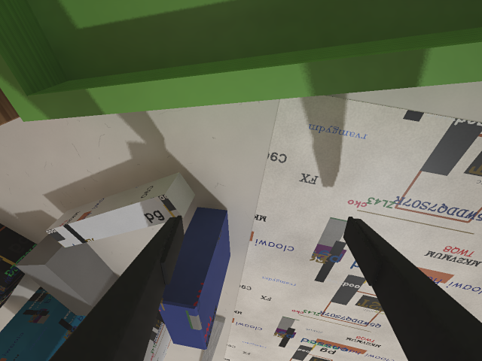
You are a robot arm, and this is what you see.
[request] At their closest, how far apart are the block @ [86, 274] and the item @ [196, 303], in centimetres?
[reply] 9.1
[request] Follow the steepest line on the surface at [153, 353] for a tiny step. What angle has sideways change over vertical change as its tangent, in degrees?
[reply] 0
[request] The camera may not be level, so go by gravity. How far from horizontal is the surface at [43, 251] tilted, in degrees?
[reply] 90
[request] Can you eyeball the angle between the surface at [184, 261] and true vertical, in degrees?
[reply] 0
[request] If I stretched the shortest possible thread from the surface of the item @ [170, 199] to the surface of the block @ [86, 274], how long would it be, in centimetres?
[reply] 1.1
